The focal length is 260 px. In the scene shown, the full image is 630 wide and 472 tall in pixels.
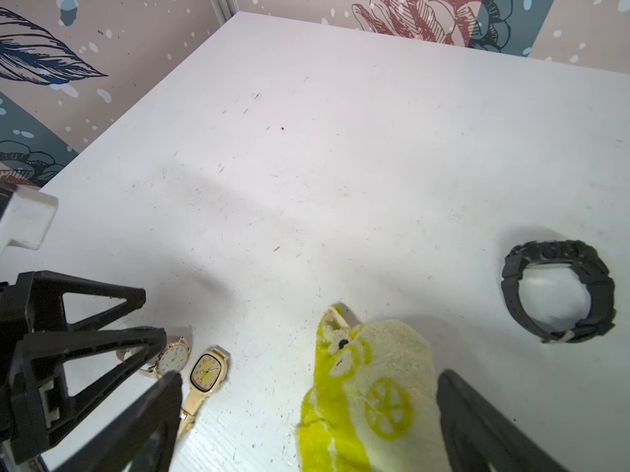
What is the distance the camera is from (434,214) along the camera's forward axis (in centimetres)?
30.4

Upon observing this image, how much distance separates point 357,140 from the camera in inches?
14.67

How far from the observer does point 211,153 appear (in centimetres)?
41.0

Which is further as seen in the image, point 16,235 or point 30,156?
point 30,156

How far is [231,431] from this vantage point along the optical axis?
0.24 metres

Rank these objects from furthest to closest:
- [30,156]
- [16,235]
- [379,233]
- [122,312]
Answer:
1. [30,156]
2. [379,233]
3. [122,312]
4. [16,235]

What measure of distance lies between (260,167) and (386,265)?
0.22 metres

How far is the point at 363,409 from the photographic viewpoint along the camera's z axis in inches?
6.67

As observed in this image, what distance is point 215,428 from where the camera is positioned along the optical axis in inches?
9.56

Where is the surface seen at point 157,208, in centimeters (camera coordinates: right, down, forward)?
(-22.7, -3.7, 37.5)

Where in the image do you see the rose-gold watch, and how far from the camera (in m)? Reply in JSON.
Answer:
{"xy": [175, 355], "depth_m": 0.262}

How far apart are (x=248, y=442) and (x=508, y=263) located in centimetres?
27.9

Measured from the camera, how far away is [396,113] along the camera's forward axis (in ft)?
1.26

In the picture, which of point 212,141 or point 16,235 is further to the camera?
point 212,141

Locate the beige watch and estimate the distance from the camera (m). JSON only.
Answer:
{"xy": [208, 374], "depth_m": 0.255}

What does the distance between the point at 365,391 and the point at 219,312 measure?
0.18 m

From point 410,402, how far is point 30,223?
0.818ft

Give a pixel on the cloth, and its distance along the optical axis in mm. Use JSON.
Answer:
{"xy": [375, 392], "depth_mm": 176}

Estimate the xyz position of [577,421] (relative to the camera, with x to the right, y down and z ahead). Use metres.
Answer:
(0.201, 0.133, 0.209)

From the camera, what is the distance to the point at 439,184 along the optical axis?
0.32 metres

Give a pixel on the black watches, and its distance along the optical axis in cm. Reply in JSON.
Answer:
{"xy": [555, 251], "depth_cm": 22.0}
